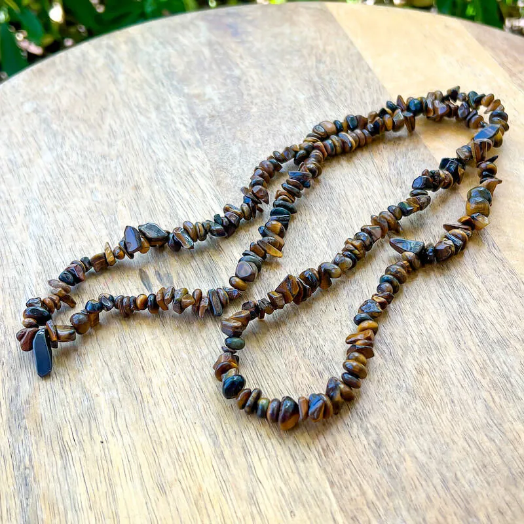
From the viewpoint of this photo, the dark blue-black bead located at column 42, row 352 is 29.2 cm away.
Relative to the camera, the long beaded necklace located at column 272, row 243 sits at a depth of 31.8 cm.
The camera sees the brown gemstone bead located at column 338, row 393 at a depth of 27.9 cm.
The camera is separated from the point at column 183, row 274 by 31.8 cm.
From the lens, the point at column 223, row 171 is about 34.8 cm away.
